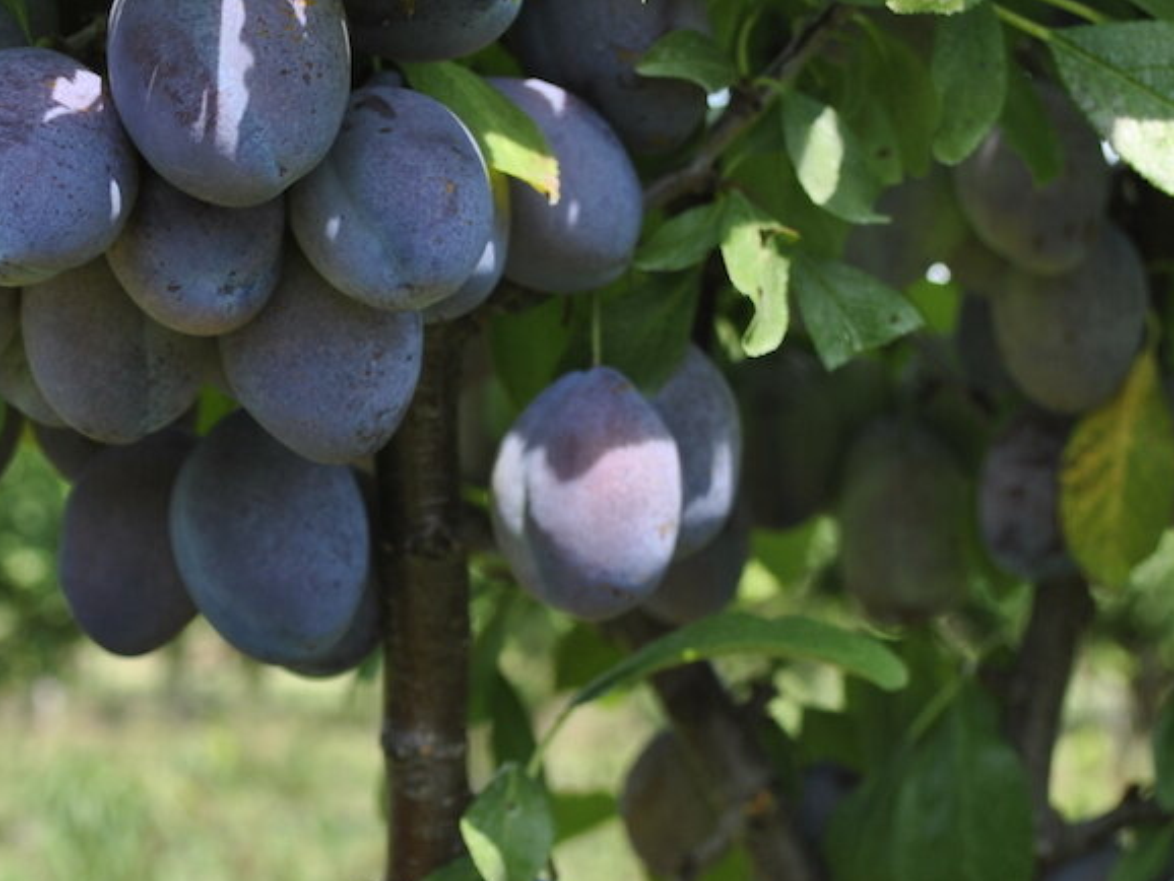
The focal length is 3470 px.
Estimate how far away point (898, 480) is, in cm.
81.5
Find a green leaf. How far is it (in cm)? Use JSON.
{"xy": [754, 644], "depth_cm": 64.0}
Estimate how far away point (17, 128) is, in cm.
53.5
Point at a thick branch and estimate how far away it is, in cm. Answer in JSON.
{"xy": [415, 808], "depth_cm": 66.8}
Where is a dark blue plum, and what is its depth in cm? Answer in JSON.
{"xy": [228, 59], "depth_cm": 52.6}
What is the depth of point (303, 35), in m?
0.536
